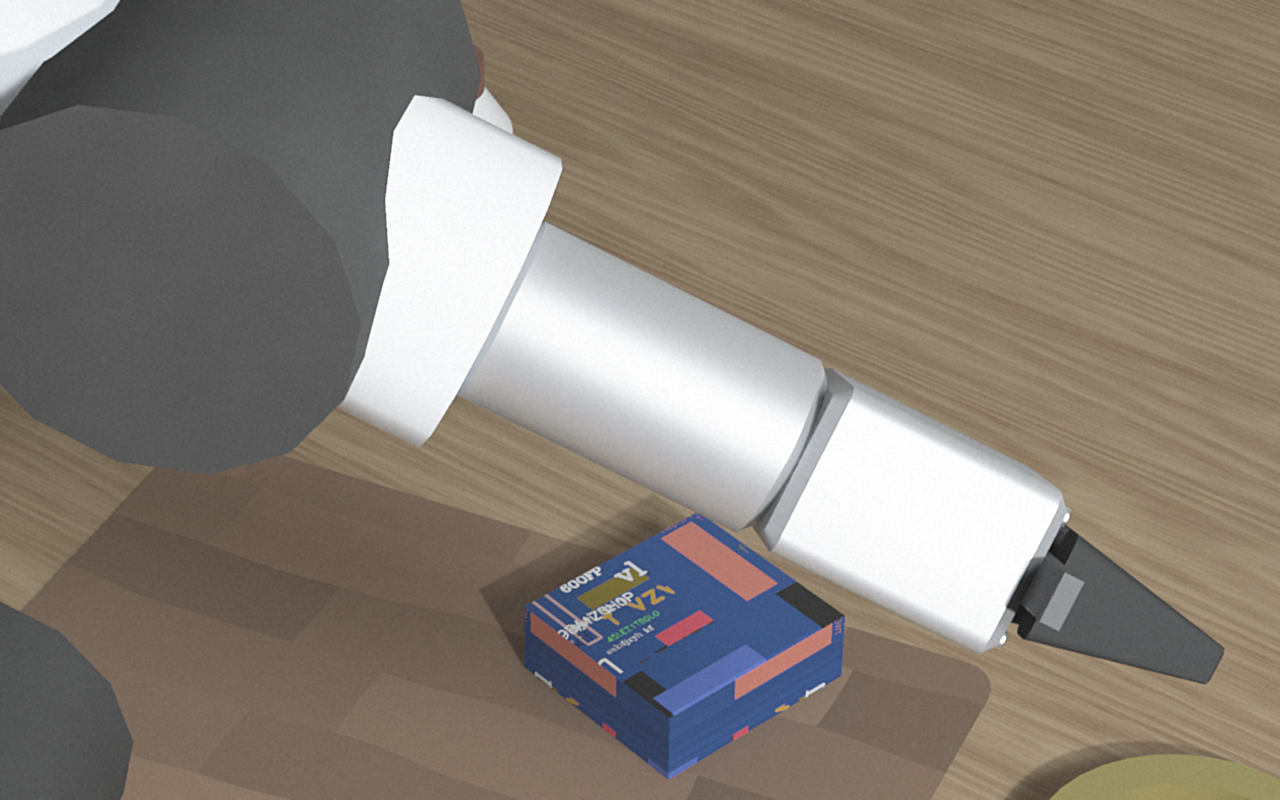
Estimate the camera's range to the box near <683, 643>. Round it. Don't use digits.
one hundred sixteen centimetres

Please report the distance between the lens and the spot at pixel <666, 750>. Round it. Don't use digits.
one hundred fourteen centimetres

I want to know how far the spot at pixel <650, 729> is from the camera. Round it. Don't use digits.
one hundred fourteen centimetres

